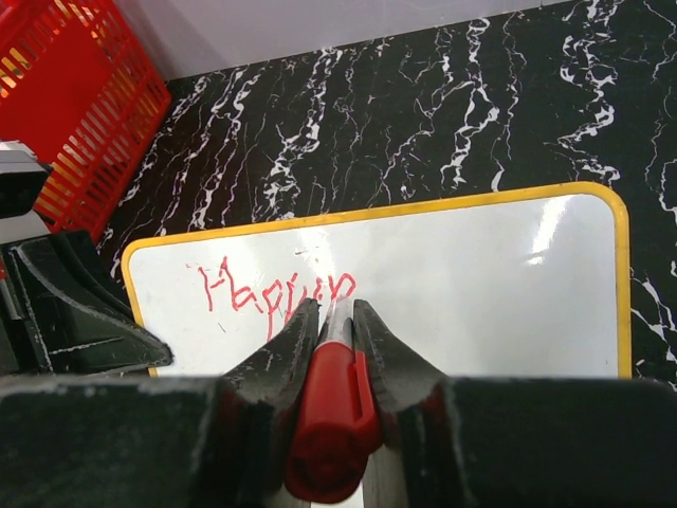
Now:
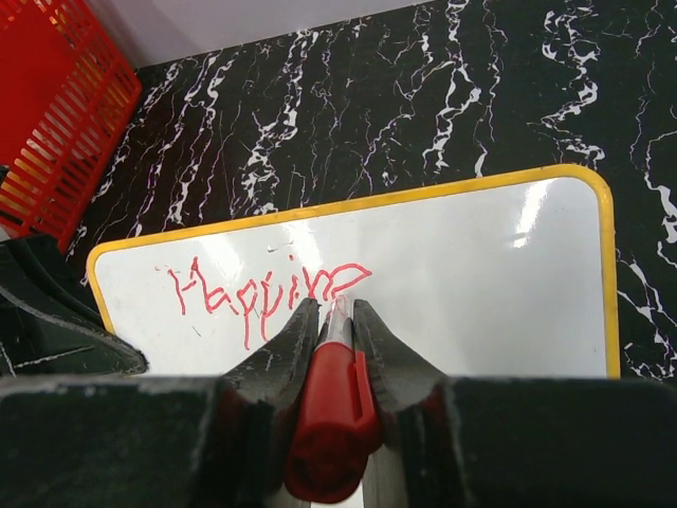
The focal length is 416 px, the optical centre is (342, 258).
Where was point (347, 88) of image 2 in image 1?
[369, 104]
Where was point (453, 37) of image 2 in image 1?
[473, 58]
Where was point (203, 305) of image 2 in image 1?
[230, 302]
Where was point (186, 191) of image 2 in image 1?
[210, 198]
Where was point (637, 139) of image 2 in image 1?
[652, 161]
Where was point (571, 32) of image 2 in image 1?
[589, 56]
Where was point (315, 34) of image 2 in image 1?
[339, 52]
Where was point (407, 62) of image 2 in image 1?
[428, 82]
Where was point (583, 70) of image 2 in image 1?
[600, 93]
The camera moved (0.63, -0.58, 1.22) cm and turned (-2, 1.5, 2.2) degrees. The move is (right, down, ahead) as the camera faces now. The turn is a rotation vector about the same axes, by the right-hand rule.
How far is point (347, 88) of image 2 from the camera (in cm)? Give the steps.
In image 1: (369, 104)
Lens distortion: small
Corrected for the turn = (369, 104) rotated by (2, -1.5, -2.2) degrees = (352, 87)
Parallax in x = 352 − 347 = 5 px, too small to triangulate
Estimated depth ≈ 50.7 cm
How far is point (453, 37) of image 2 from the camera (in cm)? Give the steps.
In image 1: (473, 58)
Lens distortion: small
Corrected for the turn = (473, 58) rotated by (2, -1.5, -2.2) degrees = (455, 37)
Parallax in x = 455 − 453 = 2 px, too small to triangulate
Estimated depth ≈ 48.8 cm
